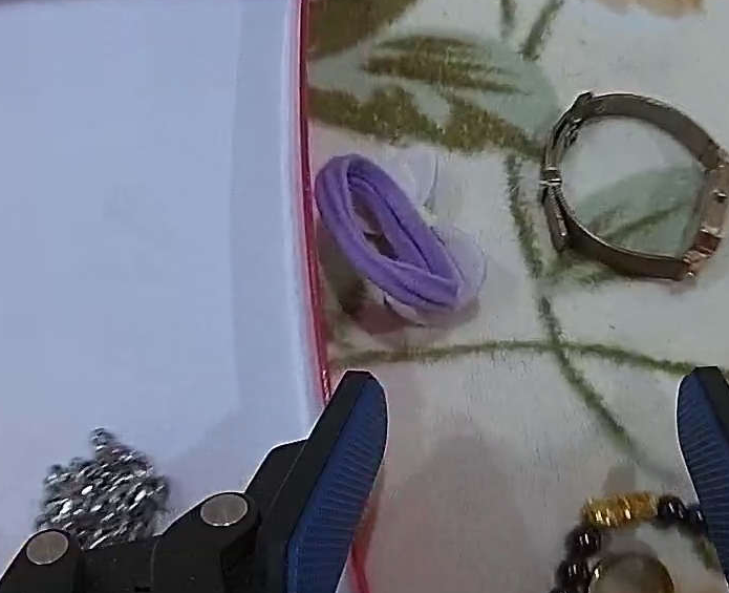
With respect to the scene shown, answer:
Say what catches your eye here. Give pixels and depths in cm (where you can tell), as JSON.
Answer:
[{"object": "watch", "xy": [633, 188], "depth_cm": 17.9}, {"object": "purple hair tie", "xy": [398, 245]}, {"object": "red-rimmed white tray", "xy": [288, 86]}, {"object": "silver chain", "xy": [105, 486]}]

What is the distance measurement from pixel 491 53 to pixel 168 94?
0.105m

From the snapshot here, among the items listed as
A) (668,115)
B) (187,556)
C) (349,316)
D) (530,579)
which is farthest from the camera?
(668,115)

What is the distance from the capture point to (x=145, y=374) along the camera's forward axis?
15.6cm

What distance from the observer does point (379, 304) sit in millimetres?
167

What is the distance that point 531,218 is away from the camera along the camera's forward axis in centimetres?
17.7

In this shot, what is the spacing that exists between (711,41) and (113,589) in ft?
0.794

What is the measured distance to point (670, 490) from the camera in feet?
0.479

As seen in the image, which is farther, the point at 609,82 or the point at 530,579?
the point at 609,82

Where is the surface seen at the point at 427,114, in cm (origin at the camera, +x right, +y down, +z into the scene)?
(1.8, -5.5, 19.0)

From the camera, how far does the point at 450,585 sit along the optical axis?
5.50 inches

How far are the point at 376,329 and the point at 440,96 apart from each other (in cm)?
7.8

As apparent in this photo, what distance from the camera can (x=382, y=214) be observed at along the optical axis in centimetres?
16.1

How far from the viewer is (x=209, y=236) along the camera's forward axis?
6.74 inches

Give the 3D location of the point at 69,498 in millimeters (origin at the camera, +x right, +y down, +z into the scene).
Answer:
(-74, 49, 141)

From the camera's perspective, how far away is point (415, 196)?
0.589 ft

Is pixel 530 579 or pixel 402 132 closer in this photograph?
pixel 530 579

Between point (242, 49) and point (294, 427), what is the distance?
117 mm
